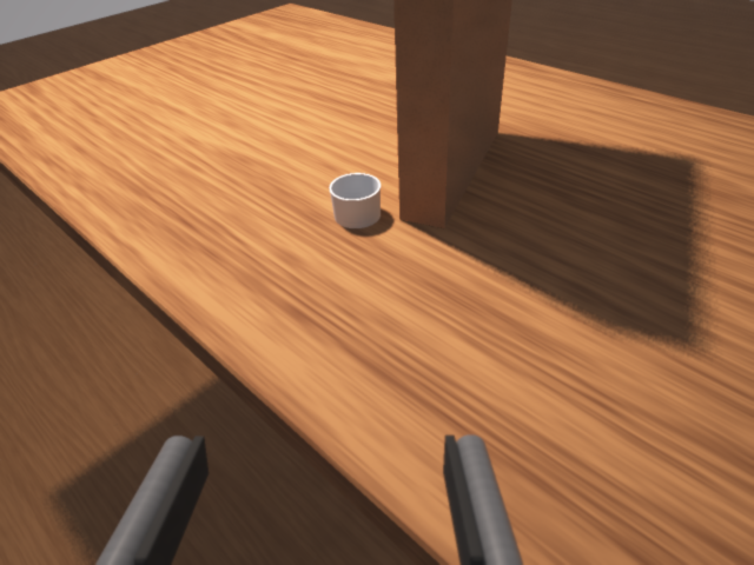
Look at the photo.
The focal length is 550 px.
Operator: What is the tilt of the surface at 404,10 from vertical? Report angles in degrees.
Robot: 0
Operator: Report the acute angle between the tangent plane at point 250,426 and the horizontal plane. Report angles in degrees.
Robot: 0
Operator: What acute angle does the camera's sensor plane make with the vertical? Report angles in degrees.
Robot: 41
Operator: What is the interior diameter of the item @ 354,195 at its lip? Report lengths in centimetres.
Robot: 4
